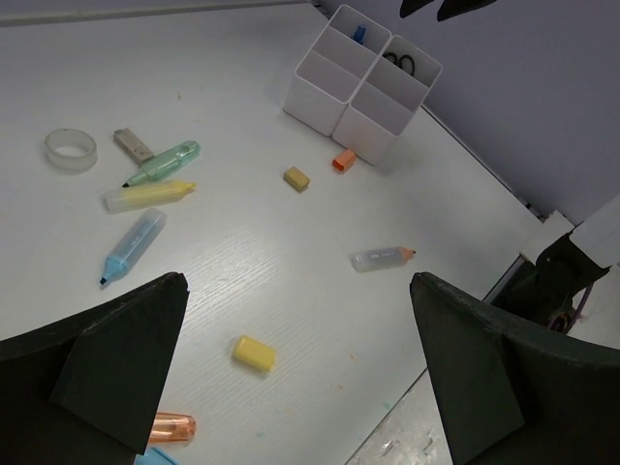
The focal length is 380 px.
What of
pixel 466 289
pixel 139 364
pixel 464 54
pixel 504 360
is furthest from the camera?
pixel 464 54

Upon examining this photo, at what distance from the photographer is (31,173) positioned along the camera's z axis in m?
0.41

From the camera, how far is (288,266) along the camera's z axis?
1.517ft

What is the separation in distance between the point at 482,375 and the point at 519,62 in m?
0.76

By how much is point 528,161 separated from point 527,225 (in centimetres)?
13.9

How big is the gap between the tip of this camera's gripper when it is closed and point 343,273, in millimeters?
341

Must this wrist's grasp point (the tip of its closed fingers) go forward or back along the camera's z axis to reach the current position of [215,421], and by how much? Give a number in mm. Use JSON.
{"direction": "forward", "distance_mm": 196}

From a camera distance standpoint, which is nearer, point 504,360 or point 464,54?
point 504,360

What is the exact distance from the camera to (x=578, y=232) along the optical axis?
44.0 cm

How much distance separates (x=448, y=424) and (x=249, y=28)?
0.77 meters

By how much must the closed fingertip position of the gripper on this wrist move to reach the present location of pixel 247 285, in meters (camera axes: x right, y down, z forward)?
(-0.068, 0.038, 0.280)

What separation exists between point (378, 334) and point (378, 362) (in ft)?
0.11

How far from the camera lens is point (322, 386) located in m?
0.40

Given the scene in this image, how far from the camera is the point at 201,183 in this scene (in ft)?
1.58

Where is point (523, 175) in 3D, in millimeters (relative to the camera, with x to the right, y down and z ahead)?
(423, -124, 754)

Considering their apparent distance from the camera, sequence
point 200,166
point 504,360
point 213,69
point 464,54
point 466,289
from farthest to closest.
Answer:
point 464,54 → point 213,69 → point 466,289 → point 200,166 → point 504,360

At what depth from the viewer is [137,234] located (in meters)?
0.40

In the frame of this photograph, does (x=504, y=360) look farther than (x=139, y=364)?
No

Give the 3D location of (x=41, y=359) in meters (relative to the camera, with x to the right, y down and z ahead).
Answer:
(-0.052, 0.024, 0.072)

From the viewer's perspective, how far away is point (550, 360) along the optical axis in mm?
64

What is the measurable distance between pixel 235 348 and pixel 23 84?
0.42 m

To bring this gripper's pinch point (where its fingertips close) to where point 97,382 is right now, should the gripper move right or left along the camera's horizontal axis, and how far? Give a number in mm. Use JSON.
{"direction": "left", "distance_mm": 46}

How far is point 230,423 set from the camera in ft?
1.15

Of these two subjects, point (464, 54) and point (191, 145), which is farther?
point (464, 54)

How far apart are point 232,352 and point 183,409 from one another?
0.07 m

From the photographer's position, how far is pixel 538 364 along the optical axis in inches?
2.66

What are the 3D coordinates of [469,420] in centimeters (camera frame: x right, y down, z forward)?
(4.1, 4.8, 9.8)
